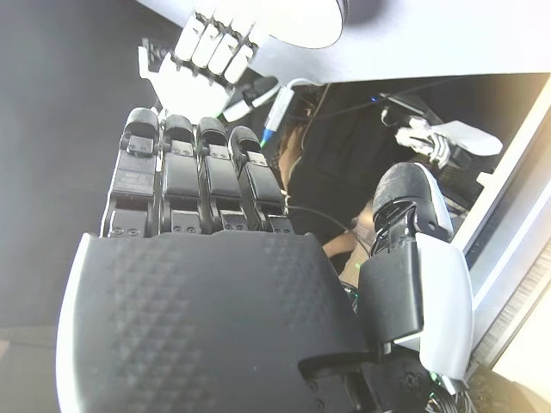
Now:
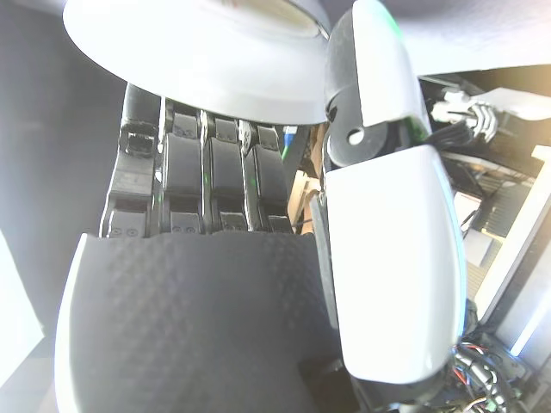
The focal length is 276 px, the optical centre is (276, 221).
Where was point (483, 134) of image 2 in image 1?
[437, 161]
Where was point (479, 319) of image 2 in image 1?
hidden
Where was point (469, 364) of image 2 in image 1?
hidden
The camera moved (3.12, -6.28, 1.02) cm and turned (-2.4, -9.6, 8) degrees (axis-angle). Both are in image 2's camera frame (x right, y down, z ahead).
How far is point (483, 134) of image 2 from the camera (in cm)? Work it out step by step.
In image 1: (437, 161)
Lens distortion: too large to triangulate
Estimated depth ~ 79.3 cm
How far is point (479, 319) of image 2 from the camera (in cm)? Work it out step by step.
In image 1: hidden, so can't triangulate
Estimated depth ~ 42.8 cm
